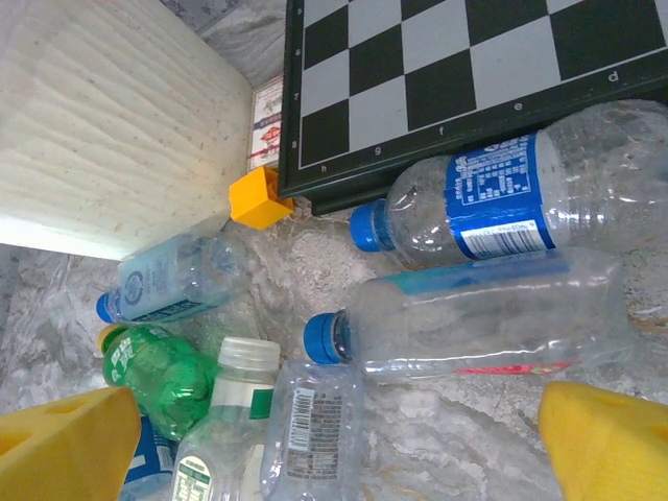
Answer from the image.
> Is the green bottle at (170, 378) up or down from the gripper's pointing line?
down
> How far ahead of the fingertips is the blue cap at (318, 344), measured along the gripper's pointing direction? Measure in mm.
120 millimetres
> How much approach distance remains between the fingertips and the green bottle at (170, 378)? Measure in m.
0.152 metres
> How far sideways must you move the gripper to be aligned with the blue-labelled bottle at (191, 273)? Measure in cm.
10.6 centimetres left
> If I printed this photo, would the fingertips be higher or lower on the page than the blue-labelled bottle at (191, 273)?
lower
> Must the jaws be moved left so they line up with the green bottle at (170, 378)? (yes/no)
yes
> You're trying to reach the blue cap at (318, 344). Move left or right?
left
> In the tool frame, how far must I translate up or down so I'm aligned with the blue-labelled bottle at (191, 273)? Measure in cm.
7.1 centimetres down
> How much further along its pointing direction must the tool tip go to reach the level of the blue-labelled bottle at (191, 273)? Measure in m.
0.195 metres
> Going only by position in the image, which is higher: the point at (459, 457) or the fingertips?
the fingertips
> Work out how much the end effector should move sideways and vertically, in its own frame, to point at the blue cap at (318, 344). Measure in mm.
10 millimetres left, then 77 millimetres down
